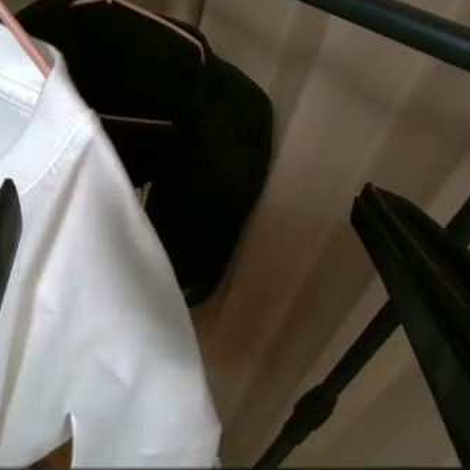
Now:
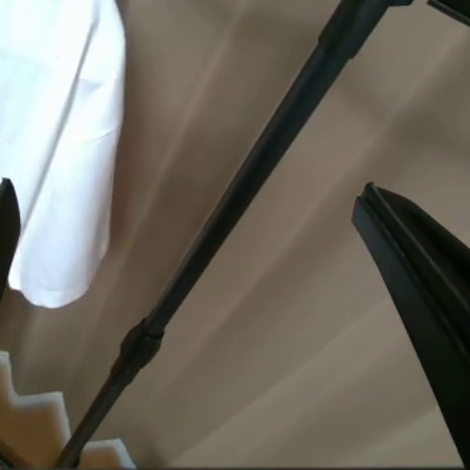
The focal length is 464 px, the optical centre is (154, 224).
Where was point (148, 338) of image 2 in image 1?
[322, 404]
